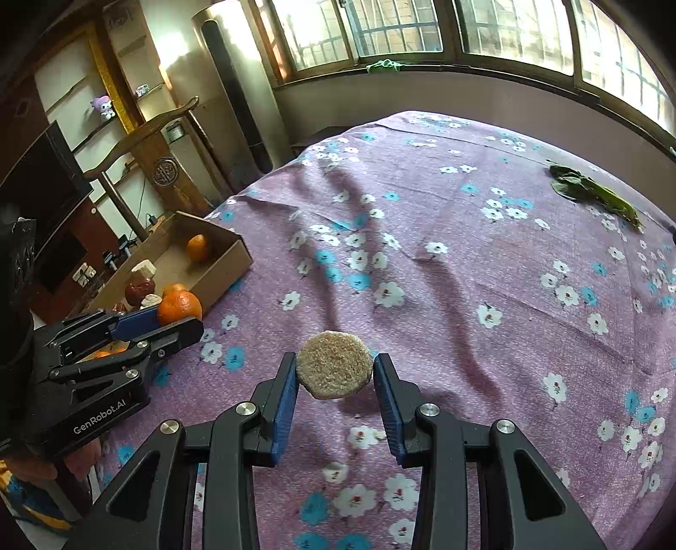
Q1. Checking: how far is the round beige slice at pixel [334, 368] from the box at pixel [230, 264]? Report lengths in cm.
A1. My estimate is 19.4 cm.

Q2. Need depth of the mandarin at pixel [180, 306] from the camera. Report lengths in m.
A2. Approximately 0.155 m.

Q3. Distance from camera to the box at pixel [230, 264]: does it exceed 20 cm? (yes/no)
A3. yes

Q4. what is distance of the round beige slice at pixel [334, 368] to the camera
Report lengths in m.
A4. Its depth is about 0.107 m.

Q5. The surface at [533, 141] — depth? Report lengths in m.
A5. It's 0.357 m away.

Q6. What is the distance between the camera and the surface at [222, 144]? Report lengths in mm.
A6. 1767 mm.

